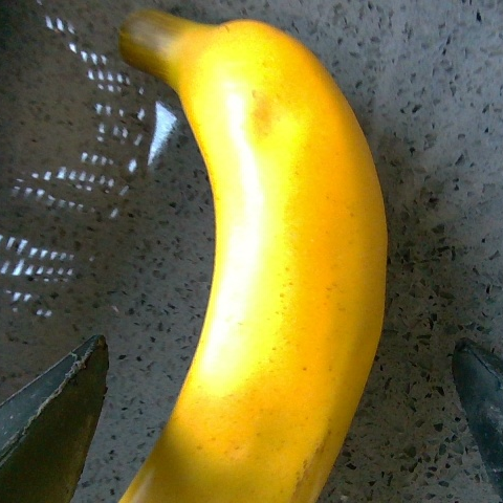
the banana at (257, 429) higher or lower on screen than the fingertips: lower
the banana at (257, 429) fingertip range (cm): 2.3
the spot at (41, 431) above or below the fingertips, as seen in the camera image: below
